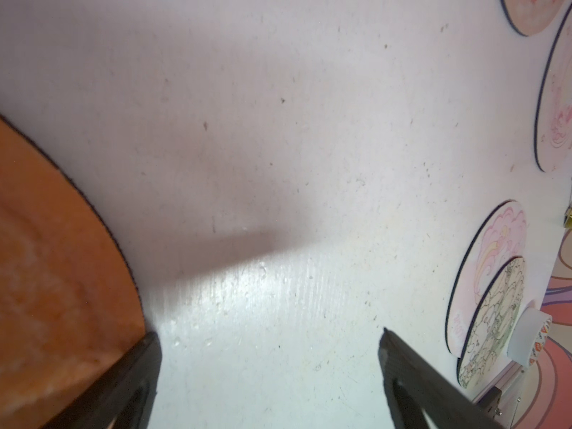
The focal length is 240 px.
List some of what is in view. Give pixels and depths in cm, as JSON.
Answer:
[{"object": "orange coaster", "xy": [15, 241], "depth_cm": 6.1}]

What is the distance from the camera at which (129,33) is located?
69 millimetres

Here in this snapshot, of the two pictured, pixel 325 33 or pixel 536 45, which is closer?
pixel 325 33

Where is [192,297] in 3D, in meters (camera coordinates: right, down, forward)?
(-0.040, 0.033, 0.100)

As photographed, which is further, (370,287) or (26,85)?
(370,287)

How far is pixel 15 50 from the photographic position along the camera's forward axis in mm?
57

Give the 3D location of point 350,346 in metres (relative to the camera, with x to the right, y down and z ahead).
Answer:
(0.044, 0.087, 0.174)

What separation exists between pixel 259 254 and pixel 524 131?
1.014ft

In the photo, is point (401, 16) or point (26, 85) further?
point (401, 16)

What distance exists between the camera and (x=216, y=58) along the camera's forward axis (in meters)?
0.085

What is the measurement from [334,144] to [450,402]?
0.100m

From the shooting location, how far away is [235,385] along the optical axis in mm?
123

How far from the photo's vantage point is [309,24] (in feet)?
0.338

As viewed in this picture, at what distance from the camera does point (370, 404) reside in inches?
8.29

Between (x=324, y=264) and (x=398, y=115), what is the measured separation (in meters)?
0.093

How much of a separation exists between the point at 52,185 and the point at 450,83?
0.221m

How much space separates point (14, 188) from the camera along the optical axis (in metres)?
0.059

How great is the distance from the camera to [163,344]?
97mm
